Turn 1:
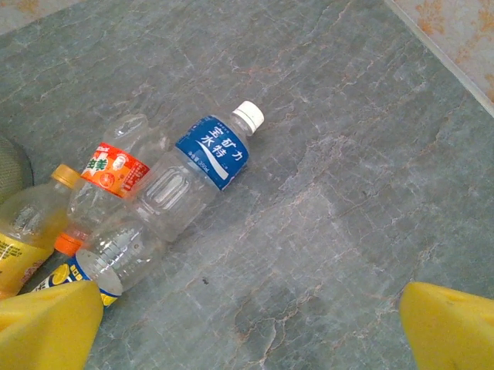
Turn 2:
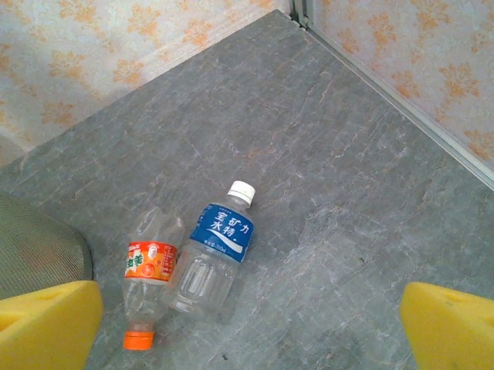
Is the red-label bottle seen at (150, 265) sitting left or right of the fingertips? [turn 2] Left, as far as I can tell.
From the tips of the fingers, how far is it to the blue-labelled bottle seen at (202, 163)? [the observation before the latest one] It's 20.0 centimetres.
